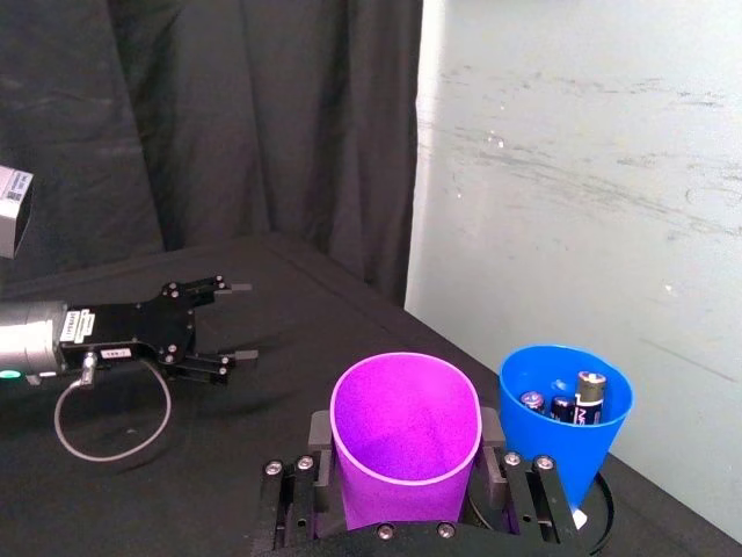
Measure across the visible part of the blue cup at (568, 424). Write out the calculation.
Actual size ≈ 5.7 cm
Endpoints: (501, 389), (610, 446)
Apparent size = √((610 − 501)² + (446 − 389)²) = 123 px
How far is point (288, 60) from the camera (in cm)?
78.6
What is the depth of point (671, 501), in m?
0.373
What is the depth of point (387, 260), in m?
1.018
